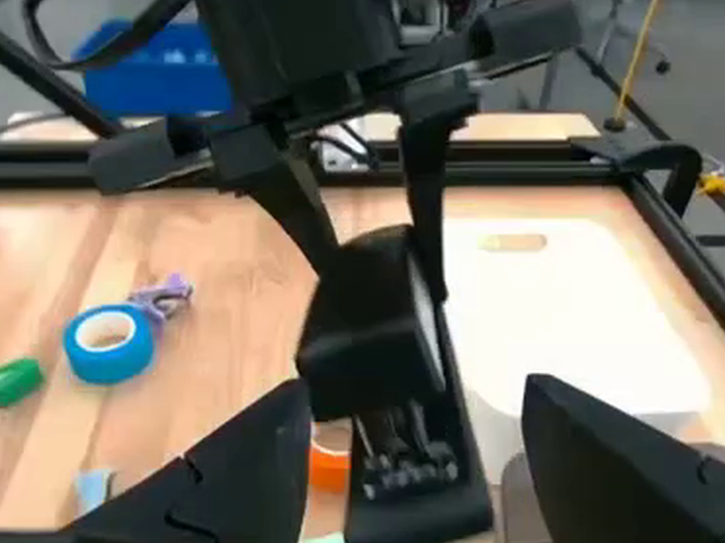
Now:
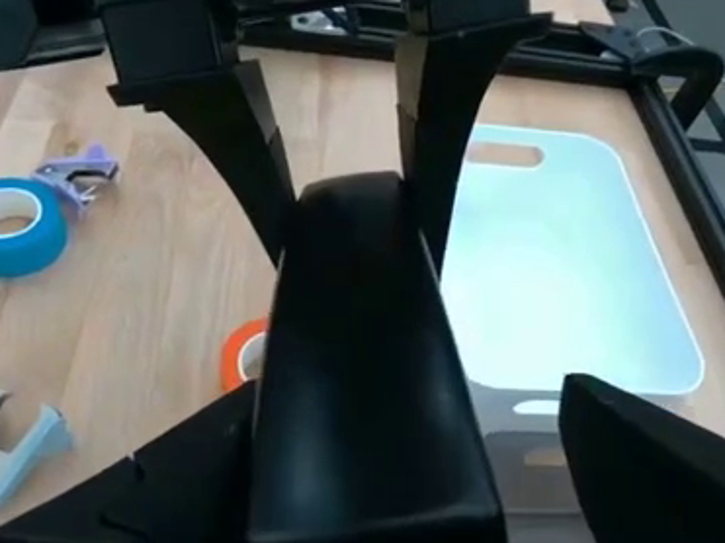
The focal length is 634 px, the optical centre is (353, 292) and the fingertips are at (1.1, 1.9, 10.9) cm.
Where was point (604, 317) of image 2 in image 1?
[614, 361]
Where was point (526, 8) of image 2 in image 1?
[470, 100]
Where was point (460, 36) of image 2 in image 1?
[421, 120]
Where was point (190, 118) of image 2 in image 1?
[264, 194]
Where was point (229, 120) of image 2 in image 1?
[288, 192]
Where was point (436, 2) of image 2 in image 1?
[408, 107]
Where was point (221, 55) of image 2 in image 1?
[279, 157]
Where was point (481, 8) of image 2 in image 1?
[437, 104]
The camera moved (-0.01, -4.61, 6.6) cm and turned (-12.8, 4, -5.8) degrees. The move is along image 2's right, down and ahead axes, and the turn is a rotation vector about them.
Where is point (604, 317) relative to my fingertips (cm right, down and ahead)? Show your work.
In image 1: (614, 361)
Lens distortion: small
Corrected for the turn = (614, 361) rotated by (12.8, -4, 5.8) degrees = (562, 242)
Parallax in y = 242 - 317 = -75 px
Pixels from centre = 242 - 292 = -50 px
Depth = (focal length * move down - pixels from centre * move ahead) / parallax = (634 * (-4.61) - (-50) * 6.6) / (-75) = (-2922.74 - (-330)) / (-75) = -2592.74 / (-75) = 34.6 cm
Right of the camera = (x - centre x) * depth / focal length = (604 - 353) * 34.6 / 634 = 13.7 cm
Down from the camera = (y - centre y) * depth / focal length = (317 - 292) * 34.6 / 634 = 1.4 cm
Offset = (right, down, depth) - fingertips = (13.7, 1.4, 34.6) - (1.1, 1.9, 10.9) = (12.6, -0.5, 23.7) cm
If I closed now, would that point be between the fingertips? no
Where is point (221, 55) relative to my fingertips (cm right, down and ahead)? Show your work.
In image 1: (279, 157)
Lens distortion: small
Corrected for the turn = (279, 157) rotated by (12.8, -4, 5.8) degrees = (249, -13)
Parallax in y = -13 - 55 = -68 px
Pixels from centre = -13 - 292 = -305 px
Depth = (focal length * move down - pixels from centre * move ahead) / parallax = (634 * (-4.61) - (-305) * 6.6) / (-68) = (-2922.74 - (-2013)) / (-68) = -909.74 / (-68) = 13.4 cm
Right of the camera = (x - centre x) * depth / focal length = (221 - 353) * 13.4 / 634 = -2.8 cm
Down from the camera = (y - centre y) * depth / focal length = (55 - 292) * 13.4 / 634 = -5.0 cm
Offset = (right, down, depth) - fingertips = (-2.8, -5.0, 13.4) - (1.1, 1.9, 10.9) = (-3.9, -6.9, 2.5) cm
If I closed now, would that point be between the fingertips? no
